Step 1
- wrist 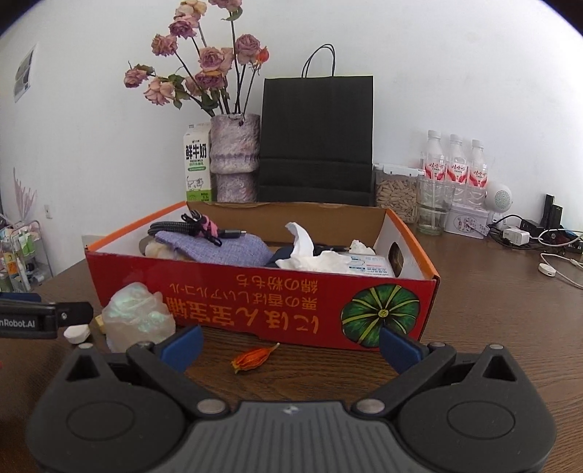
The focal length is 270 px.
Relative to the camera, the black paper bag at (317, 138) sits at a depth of 54.7 centimetres.
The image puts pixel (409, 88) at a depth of 53.0 centimetres.
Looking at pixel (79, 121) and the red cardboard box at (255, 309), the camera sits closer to the red cardboard box at (255, 309).
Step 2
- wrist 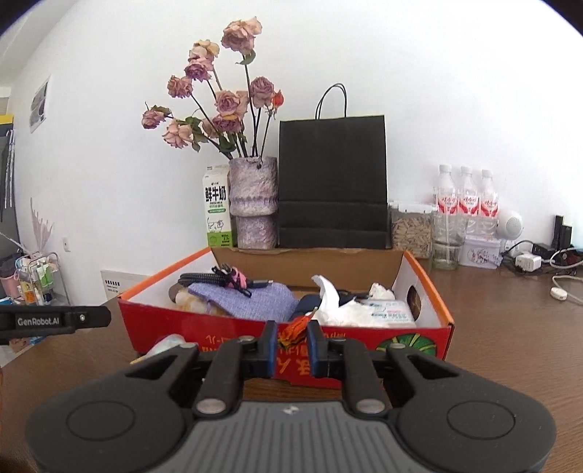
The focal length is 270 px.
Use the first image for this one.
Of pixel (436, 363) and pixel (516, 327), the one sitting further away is pixel (516, 327).
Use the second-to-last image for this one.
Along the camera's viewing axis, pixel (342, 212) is 38.9 centimetres out.
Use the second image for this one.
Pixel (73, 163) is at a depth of 97.5 centimetres.
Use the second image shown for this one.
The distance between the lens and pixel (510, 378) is 19.1 centimetres.
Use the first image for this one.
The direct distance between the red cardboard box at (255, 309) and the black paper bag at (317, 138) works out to 46.6 centimetres.
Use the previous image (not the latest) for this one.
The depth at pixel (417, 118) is 55.6 centimetres.
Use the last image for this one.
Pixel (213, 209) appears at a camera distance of 71.0 centimetres.
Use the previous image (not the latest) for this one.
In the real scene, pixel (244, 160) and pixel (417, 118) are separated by 44.6 centimetres, point to point.
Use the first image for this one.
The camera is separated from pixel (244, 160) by 60.5 centimetres.
